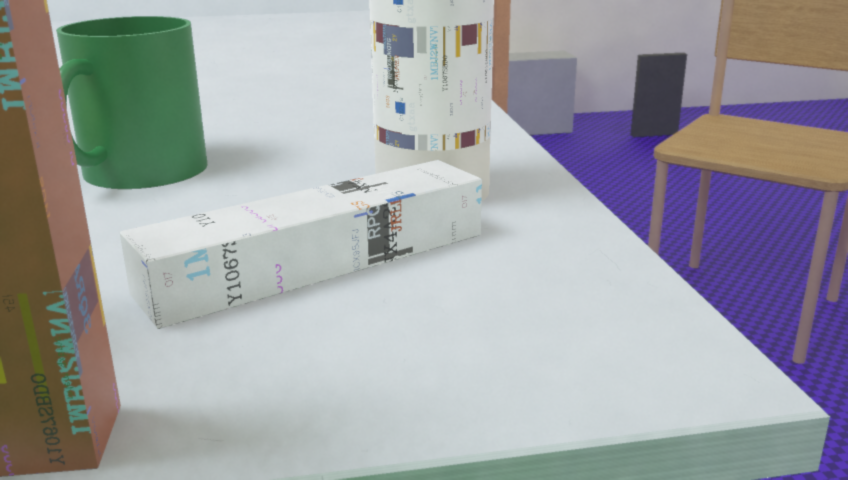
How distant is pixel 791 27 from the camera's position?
2.109 m

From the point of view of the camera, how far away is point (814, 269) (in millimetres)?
1886

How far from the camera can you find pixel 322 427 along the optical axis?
32.0 centimetres

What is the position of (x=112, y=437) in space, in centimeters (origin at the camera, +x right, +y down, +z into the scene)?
(-11.8, 7.5, 31.6)

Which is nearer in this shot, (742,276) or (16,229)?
(16,229)

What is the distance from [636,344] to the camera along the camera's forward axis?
375mm

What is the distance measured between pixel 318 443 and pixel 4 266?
0.124 meters

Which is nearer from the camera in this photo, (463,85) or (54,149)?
(54,149)

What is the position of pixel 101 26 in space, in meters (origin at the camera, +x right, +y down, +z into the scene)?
(-0.231, -0.153, 0.598)

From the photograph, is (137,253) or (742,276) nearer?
(137,253)

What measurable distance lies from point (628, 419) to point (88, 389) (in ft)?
0.655

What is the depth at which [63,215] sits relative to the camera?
275mm

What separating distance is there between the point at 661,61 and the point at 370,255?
339.1 cm

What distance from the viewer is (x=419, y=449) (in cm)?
30.8

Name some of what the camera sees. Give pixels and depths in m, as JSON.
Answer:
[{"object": "box", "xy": [296, 239], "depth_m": 0.418}]

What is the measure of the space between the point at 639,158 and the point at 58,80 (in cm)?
331.7

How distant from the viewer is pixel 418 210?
1.499 ft

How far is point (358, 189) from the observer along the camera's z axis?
1.510 ft
